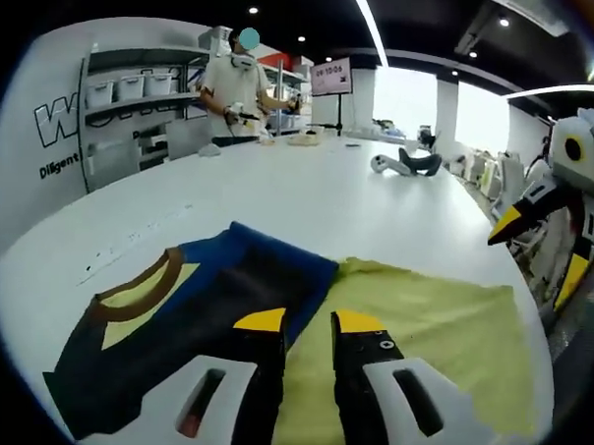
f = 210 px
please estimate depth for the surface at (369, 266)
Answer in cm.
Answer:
Approx. 20.7 cm
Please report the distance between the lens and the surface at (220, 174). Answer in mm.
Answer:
Approx. 558 mm
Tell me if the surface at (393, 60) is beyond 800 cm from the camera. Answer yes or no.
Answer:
No
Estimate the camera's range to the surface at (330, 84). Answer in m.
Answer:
Approx. 1.666 m
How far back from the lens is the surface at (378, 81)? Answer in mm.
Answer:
Approx. 4368 mm
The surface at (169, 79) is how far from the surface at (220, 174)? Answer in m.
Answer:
Approx. 1.845 m
